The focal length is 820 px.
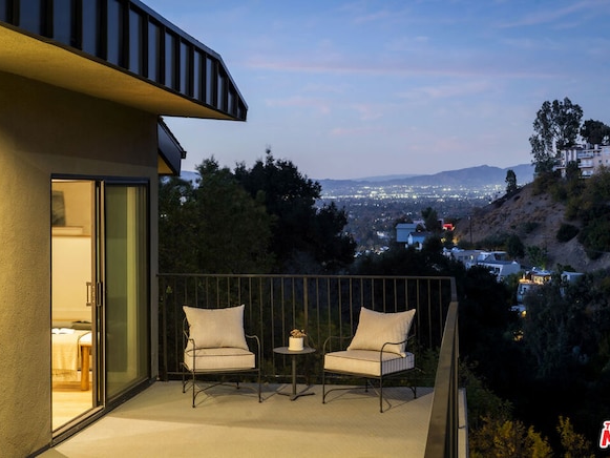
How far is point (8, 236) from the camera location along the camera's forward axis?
523 cm

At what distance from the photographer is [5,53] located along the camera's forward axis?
442 centimetres

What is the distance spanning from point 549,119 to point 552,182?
5165 millimetres

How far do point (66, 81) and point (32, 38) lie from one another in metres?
1.66

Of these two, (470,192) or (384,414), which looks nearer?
(384,414)

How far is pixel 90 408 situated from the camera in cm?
690

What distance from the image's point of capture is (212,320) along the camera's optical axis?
7.51 meters

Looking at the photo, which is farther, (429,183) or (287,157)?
(429,183)

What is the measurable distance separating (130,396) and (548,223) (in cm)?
5806

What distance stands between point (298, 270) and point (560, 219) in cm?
3849

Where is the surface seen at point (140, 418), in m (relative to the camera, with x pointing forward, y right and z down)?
(6.72, -1.36, 1.56)

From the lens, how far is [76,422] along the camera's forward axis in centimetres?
638

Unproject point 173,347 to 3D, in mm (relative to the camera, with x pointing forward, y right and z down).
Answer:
(14596, -2344, 2110)

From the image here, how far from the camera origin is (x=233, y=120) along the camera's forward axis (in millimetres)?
7826

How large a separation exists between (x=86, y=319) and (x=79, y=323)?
0.09m

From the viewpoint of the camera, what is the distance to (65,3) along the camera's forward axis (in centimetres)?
417

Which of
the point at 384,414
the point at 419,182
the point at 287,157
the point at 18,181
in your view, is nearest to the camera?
the point at 18,181

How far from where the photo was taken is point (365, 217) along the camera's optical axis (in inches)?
1503

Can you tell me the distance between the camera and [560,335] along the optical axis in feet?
137

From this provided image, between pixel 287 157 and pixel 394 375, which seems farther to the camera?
pixel 287 157

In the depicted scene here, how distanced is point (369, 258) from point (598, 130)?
159 ft

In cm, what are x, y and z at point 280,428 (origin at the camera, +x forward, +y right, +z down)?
(647, -19, 158)

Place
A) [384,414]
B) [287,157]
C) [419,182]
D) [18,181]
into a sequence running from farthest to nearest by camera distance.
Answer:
[419,182], [287,157], [384,414], [18,181]
